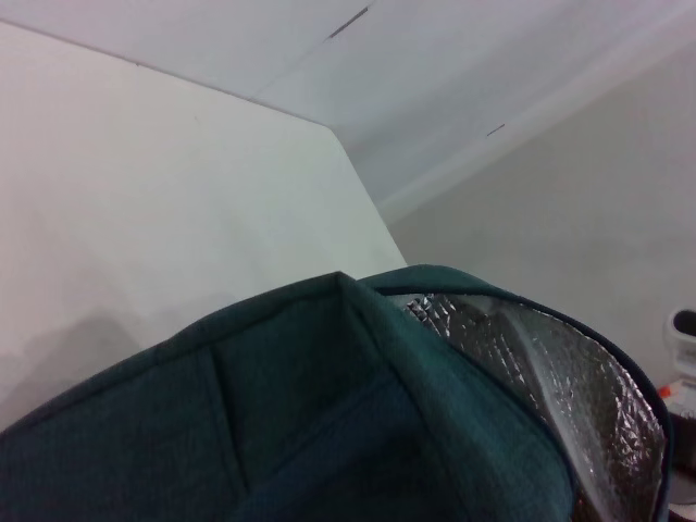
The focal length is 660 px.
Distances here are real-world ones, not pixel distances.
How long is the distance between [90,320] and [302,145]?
1.397 feet

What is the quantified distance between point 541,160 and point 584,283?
280mm

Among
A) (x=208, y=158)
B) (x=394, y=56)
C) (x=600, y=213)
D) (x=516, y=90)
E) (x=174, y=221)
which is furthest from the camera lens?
(x=600, y=213)

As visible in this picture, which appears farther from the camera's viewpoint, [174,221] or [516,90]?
[516,90]

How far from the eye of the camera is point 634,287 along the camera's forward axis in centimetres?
140.9

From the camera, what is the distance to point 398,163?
1126 mm

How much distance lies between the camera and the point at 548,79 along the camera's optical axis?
1075mm

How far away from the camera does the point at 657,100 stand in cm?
131.3

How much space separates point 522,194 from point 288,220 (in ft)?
3.053

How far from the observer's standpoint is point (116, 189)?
41.7 centimetres

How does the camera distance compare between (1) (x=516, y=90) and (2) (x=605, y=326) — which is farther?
(2) (x=605, y=326)

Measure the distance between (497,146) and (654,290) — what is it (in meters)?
0.454

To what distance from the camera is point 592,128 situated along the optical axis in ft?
4.449

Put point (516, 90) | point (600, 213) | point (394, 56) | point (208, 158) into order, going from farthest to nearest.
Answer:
point (600, 213) > point (516, 90) > point (394, 56) > point (208, 158)

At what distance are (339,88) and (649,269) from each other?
944 mm

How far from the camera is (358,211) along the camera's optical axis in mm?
778

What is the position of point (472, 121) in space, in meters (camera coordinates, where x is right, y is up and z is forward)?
(0.216, 0.237, 1.098)

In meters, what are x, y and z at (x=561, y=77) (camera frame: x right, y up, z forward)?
(0.365, 0.310, 1.108)

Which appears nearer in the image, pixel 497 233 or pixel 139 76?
pixel 139 76

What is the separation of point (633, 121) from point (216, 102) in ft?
3.346

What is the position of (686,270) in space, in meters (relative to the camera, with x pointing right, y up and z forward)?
(0.708, -0.012, 1.373)

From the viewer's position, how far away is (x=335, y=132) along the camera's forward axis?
2.805ft

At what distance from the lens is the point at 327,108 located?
77.0cm
